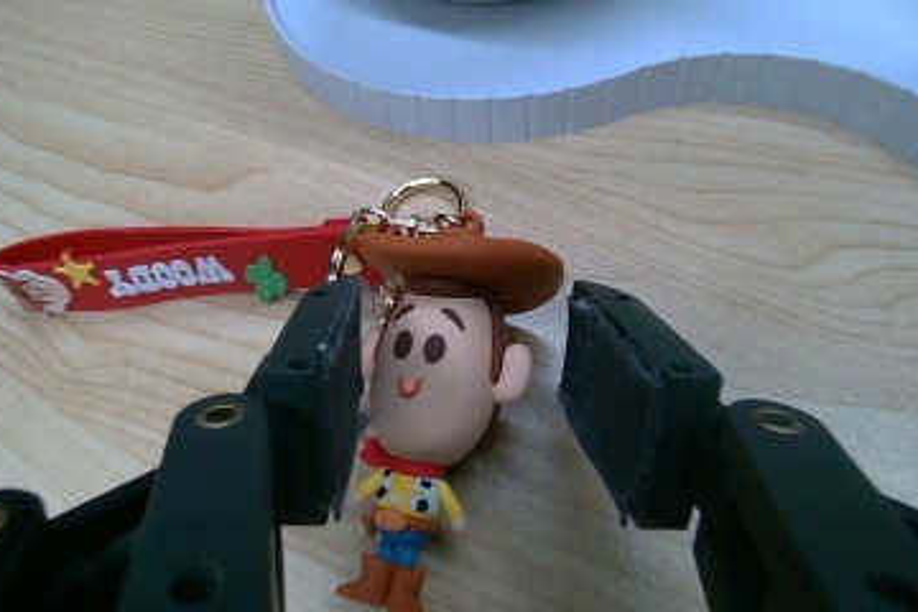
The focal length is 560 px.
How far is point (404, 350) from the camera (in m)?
0.10
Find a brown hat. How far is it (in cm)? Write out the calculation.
Position in the image: (501, 266)
Opposite edges: (362, 234), (562, 276)
Apparent size = sqrt((562 - 362)**2 + (276 - 234)**2) = 204 px
True size ~ 3.3 cm
Distance from the camera = focal length * true size / apparent size = 560 * 3.3 / 204 = 9.1 cm
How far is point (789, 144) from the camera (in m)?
0.14
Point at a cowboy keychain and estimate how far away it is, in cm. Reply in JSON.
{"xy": [444, 368], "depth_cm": 9.8}
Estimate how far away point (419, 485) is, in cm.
9.8
